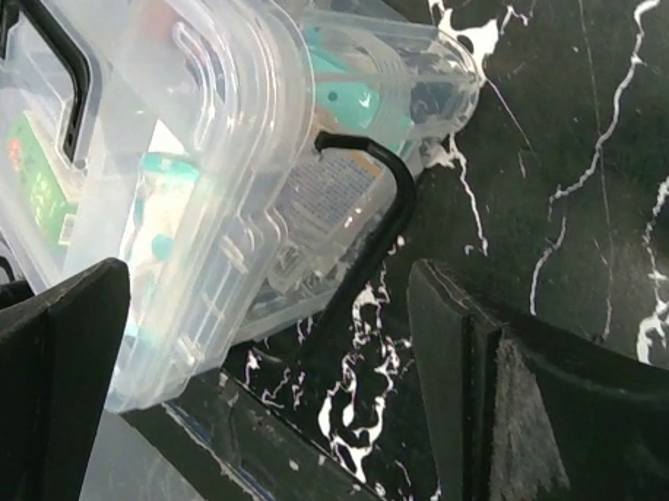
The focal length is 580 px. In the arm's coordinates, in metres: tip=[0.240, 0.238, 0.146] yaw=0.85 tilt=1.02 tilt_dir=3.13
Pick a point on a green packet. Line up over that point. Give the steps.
Green packet: pixel (53, 184)
Where the gripper would land: (495, 207)
Offset right in the picture ≈ -0.134 m
Offset up in the picture ≈ 0.007 m
Picture right, in the arm's axes = (cos(yaw), sin(yaw)) = (cos(0.85), sin(0.85)) = (0.660, 0.751)
Picture up, in the arm's axes = (-sin(yaw), cos(yaw)) = (-0.751, 0.660)
Move = offset right * picture right + offset up * picture up = -0.134 * (0.660, 0.751) + 0.007 * (-0.751, 0.660) = (-0.094, -0.096) m
Goal = tip + move = (0.240, 0.238) + (-0.094, -0.096) = (0.146, 0.142) m
Length of the move = sqrt((-0.094)^2 + (-0.096)^2) = 0.134 m
Lined up to begin with (within 0.02 m)? 0.134 >= 0.02, so no
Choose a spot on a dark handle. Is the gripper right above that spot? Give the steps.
Dark handle: pixel (21, 0)
Where the gripper would land: (495, 207)
Offset right in the picture ≈ -0.129 m
Offset up in the picture ≈ 0.080 m
Picture right, in the arm's axes = (cos(yaw), sin(yaw)) = (cos(0.85), sin(0.85)) = (0.660, 0.751)
Picture up, in the arm's axes = (-sin(yaw), cos(yaw)) = (-0.751, 0.660)
Move = offset right * picture right + offset up * picture up = -0.129 * (0.660, 0.751) + 0.080 * (-0.751, 0.660) = (-0.145, -0.044) m
Goal = tip + move = (0.240, 0.238) + (-0.145, -0.044) = (0.095, 0.194) m
Length of the move = sqrt((-0.145)^2 + (-0.044)^2) = 0.152 m
Lined up (within 0.02 m)? 0.152 >= 0.02, so no
